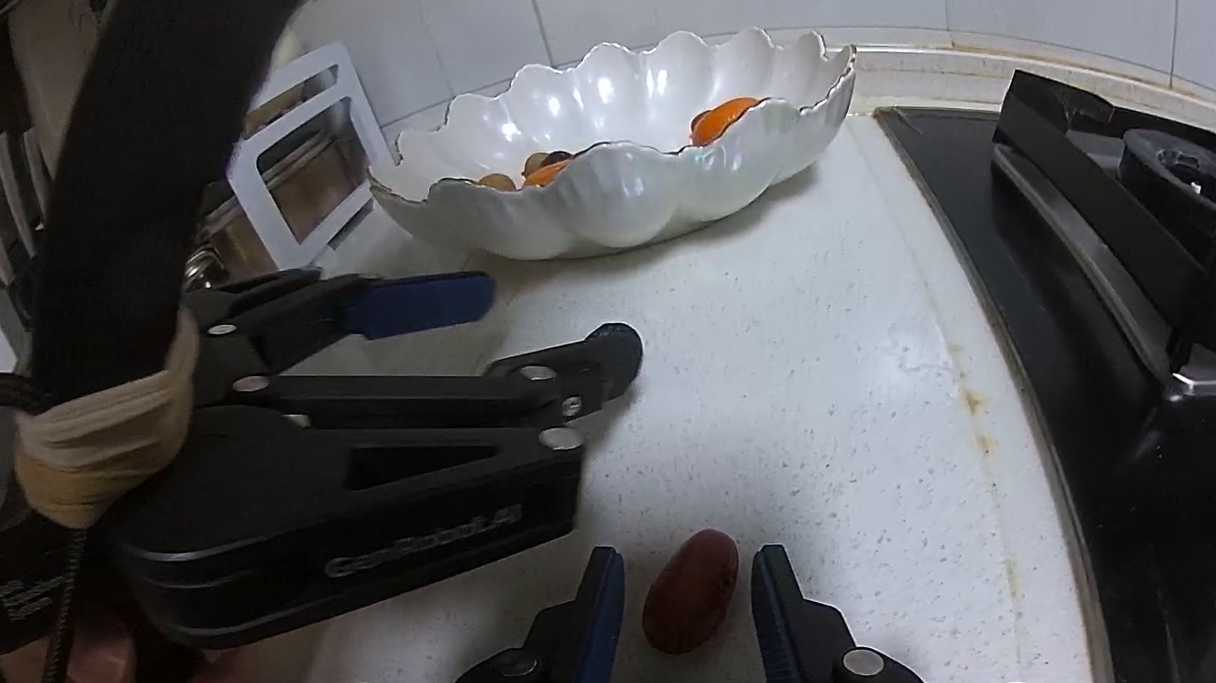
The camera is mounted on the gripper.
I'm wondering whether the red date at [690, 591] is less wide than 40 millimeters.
Yep.

